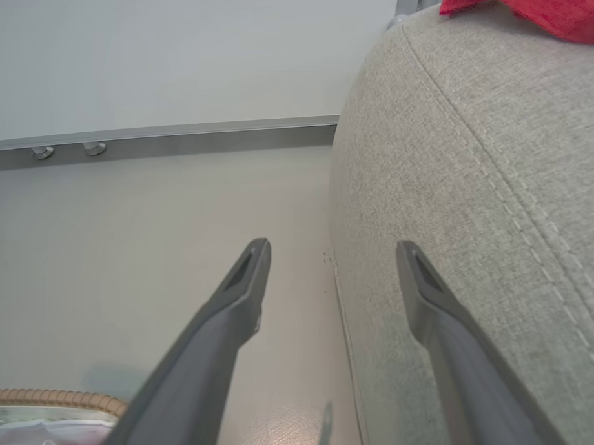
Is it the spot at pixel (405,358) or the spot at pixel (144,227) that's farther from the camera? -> The spot at pixel (144,227)
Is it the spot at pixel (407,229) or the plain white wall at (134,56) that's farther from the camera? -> The plain white wall at (134,56)
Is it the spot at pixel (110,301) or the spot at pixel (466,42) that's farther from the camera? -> The spot at pixel (110,301)
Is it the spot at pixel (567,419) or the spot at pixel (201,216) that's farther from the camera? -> The spot at pixel (201,216)
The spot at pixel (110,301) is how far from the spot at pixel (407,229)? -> Approximately 428mm
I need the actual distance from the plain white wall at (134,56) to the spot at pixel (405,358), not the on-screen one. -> Approximately 536mm
